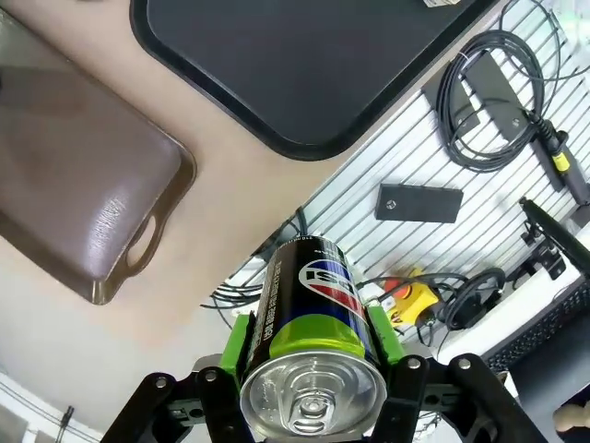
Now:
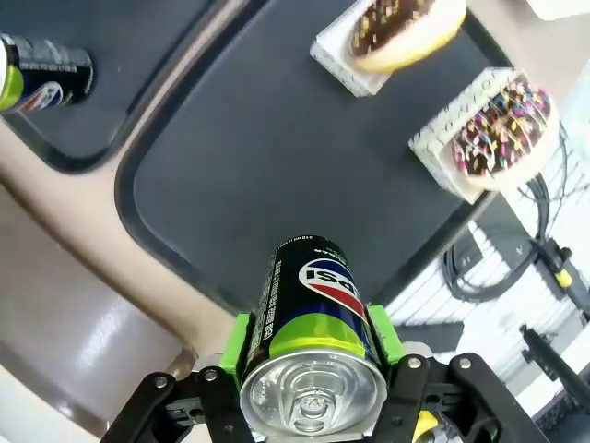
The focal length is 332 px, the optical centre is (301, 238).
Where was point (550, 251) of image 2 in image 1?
[547, 129]
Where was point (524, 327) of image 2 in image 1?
[523, 198]
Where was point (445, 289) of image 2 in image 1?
[444, 150]
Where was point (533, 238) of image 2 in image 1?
[527, 110]
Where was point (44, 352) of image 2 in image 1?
[43, 199]
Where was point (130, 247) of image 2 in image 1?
[141, 60]
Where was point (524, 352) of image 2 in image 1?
[524, 235]
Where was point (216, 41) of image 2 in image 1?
out of view
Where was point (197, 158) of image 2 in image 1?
out of view
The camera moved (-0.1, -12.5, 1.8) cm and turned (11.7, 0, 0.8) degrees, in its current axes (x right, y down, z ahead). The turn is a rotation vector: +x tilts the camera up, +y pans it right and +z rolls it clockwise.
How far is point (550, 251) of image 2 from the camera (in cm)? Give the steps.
In image 1: (547, 129)
Lens distortion: too large to triangulate
Depth by eye ≈ 46.5 cm
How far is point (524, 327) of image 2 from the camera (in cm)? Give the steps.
In image 1: (523, 198)
Lens distortion: too large to triangulate
Depth by eye ≈ 45.8 cm
